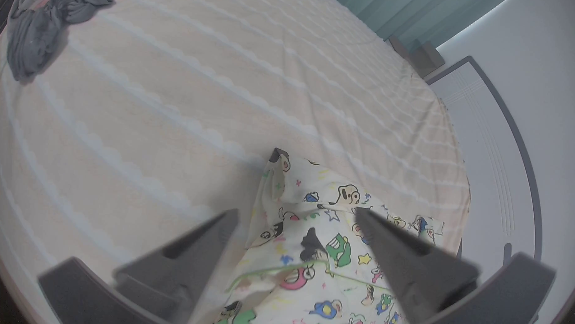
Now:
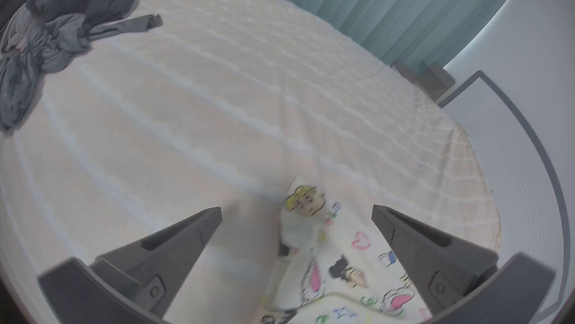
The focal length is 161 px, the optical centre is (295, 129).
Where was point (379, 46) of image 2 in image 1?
[375, 20]
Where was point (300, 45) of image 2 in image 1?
[299, 10]
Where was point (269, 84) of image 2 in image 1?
[273, 38]
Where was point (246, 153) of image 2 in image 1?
[258, 82]
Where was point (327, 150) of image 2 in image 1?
[317, 90]
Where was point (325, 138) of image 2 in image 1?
[316, 82]
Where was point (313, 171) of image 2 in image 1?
[306, 102]
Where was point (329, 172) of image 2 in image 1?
[317, 105]
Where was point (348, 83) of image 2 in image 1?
[339, 46]
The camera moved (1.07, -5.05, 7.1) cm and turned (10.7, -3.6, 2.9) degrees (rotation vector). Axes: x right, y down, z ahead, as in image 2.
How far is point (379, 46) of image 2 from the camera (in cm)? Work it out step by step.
Same point in image 1: (375, 20)
Lens distortion: too large to triangulate
Estimated depth ~ 106.8 cm
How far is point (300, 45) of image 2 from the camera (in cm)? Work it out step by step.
Same point in image 1: (299, 10)
Lens distortion: too large to triangulate
Estimated depth ~ 41.7 cm
